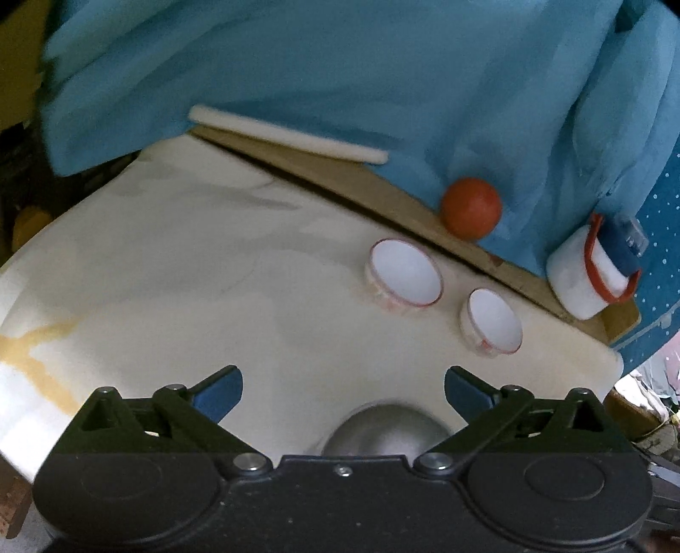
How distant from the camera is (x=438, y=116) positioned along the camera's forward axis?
0.303 metres

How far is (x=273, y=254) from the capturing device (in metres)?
0.299

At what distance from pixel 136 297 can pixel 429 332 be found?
0.907 ft

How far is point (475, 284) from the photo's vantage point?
15.08 inches

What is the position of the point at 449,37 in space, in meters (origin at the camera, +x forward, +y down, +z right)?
(0.230, -0.258, 0.106)

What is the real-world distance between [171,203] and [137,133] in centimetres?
8.6

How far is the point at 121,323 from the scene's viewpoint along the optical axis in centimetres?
20.0

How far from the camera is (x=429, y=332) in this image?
0.321 meters

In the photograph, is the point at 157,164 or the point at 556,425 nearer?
the point at 556,425

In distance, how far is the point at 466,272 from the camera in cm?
38.6

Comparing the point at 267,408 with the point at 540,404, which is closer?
the point at 540,404

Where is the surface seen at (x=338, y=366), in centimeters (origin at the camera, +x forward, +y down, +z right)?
(26.1, 5.8, -0.5)

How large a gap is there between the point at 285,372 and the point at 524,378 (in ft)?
0.940

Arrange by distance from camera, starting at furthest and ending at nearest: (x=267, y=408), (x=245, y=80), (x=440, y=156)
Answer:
(x=440, y=156), (x=245, y=80), (x=267, y=408)

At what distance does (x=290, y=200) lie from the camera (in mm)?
348

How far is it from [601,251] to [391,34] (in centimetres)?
33.8

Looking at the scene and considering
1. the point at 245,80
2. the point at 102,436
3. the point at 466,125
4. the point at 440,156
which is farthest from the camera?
the point at 440,156

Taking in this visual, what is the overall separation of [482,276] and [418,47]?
28.5 centimetres

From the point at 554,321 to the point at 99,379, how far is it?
19.53 inches

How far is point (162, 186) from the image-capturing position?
0.947 feet

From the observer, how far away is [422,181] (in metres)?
0.354

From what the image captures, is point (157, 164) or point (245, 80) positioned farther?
point (157, 164)

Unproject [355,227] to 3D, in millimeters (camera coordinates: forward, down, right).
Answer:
(357, -77, 13)
